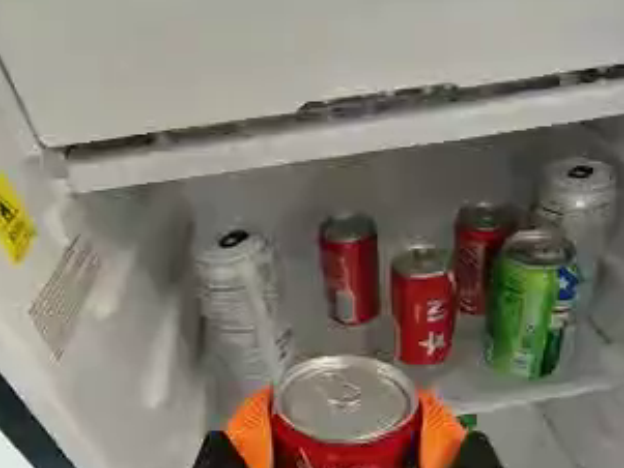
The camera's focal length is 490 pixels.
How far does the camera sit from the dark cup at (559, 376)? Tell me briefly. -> I can't answer that: there isn't a dark cup in the photo.
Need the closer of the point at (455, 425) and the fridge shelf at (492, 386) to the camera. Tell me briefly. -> The point at (455, 425) is closer.
